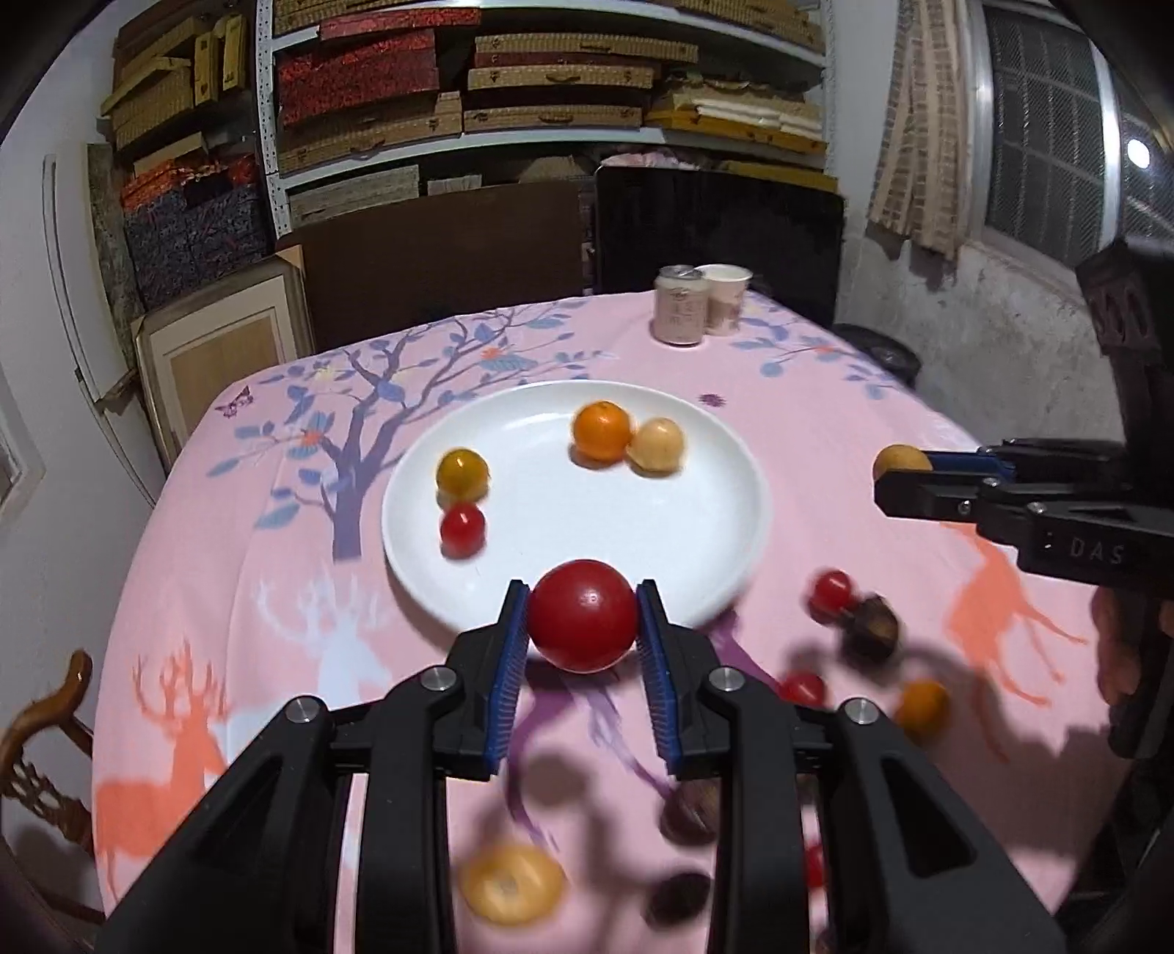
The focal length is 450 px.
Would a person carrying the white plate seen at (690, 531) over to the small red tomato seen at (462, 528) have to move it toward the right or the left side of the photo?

Left

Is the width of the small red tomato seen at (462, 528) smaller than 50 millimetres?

Yes

